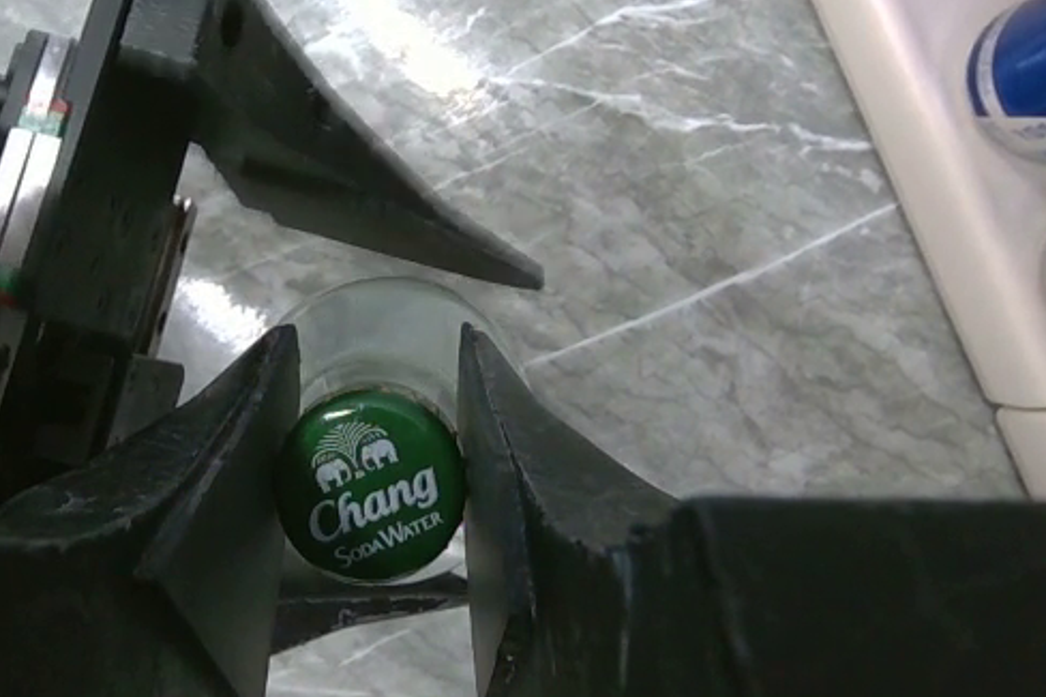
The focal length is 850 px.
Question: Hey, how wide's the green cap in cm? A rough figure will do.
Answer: 3

